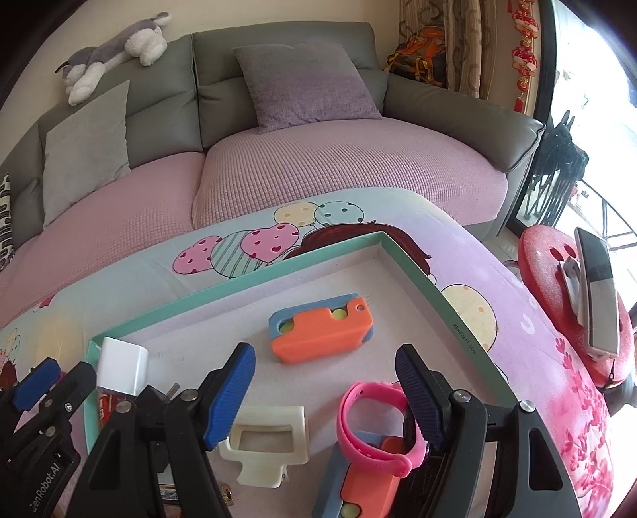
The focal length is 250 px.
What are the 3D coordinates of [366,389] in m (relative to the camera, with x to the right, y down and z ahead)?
(0.027, 0.066, 0.140)

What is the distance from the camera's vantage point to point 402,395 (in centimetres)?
13.0

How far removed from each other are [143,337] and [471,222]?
0.706m

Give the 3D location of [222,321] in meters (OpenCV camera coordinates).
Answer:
(-0.081, 0.033, 0.185)

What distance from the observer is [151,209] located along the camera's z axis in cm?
35.5

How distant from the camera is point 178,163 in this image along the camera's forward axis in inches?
21.56

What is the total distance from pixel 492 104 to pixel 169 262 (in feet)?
3.132

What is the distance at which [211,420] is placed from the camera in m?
0.063

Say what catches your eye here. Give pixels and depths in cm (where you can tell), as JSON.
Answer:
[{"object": "red stool", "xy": [557, 287]}, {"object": "cream clip", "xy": [265, 442], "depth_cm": 11.2}, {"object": "pink watch", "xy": [370, 426], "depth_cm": 13.2}, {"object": "orange-and-blue toy", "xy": [323, 329], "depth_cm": 15.8}, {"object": "white charger", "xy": [122, 365], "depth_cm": 13.3}, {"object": "teal-rimmed box", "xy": [223, 281]}]

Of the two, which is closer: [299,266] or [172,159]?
[299,266]

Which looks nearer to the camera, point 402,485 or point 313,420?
point 402,485

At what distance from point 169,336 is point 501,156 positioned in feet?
2.665

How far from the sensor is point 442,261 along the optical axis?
0.220m

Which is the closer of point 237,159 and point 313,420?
point 313,420

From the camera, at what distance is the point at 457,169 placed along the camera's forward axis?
1.516ft

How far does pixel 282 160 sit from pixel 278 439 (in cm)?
42.9

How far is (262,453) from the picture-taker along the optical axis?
0.105m

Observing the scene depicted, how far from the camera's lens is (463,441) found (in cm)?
5.0
